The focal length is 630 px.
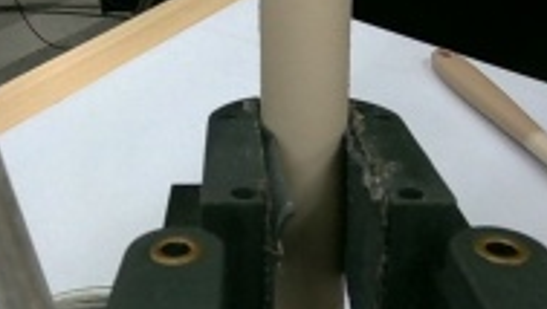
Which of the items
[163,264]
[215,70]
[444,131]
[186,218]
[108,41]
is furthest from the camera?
[108,41]

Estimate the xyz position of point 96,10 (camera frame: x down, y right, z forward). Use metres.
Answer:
(-0.445, -0.542, 1.878)

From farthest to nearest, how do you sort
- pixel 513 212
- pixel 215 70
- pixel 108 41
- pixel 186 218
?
pixel 108 41, pixel 215 70, pixel 513 212, pixel 186 218

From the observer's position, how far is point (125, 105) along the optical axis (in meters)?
0.47

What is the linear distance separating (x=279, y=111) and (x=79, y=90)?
16.49 inches

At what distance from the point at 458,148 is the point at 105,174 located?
232mm

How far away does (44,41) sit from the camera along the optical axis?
1.78 m

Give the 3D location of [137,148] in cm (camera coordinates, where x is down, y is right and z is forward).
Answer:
(-0.4, -9.3, 42.5)

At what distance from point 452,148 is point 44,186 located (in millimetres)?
267

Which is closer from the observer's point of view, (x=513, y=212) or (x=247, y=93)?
(x=513, y=212)

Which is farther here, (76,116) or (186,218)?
(76,116)

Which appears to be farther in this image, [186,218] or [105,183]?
[105,183]

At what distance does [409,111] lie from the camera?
454 mm

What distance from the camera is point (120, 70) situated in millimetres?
500

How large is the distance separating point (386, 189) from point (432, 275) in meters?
0.01

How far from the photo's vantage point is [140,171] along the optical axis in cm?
40.8

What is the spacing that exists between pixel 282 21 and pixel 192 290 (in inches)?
1.44

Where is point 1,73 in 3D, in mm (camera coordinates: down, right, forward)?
(-219, -734, 1651)

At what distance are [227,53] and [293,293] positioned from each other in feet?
1.42

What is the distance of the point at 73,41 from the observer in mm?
1763

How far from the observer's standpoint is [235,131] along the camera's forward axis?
0.10 meters

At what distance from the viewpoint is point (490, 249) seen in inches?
2.89

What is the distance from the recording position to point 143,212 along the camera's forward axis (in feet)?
1.24
